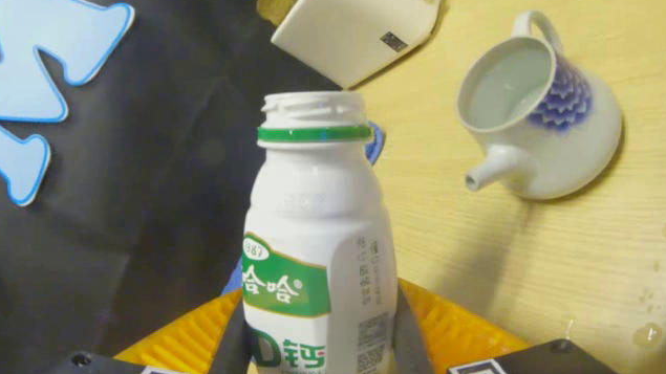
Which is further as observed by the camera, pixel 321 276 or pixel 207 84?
pixel 207 84

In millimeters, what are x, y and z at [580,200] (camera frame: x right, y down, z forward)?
(135, 14, 147)

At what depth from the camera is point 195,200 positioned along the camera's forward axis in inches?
18.55

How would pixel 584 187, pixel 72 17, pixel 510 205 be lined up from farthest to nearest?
pixel 72 17 → pixel 510 205 → pixel 584 187

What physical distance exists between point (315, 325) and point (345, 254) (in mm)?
29

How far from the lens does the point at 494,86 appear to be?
0.489 ft

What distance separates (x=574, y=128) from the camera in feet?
0.386

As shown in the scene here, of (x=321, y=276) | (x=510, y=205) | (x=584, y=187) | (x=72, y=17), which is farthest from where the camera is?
(x=72, y=17)

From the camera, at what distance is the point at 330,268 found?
9.7 centimetres

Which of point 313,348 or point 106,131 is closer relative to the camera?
point 313,348

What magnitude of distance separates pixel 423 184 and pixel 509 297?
0.471 feet

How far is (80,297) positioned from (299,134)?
1.765ft

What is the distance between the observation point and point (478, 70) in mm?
149

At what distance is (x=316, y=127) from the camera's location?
95 mm

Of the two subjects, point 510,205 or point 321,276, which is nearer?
point 321,276

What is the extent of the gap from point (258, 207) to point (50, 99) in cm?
48.7

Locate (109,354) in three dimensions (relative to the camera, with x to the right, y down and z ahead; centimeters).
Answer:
(-37.2, 35.5, 41.8)

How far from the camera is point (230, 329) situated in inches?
4.16

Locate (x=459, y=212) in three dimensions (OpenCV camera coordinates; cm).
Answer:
(9.1, 2.3, 22.9)

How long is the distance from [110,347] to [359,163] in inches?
23.45

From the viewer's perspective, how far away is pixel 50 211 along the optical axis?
369 mm

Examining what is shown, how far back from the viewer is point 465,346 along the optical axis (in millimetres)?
91

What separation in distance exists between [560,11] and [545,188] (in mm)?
196
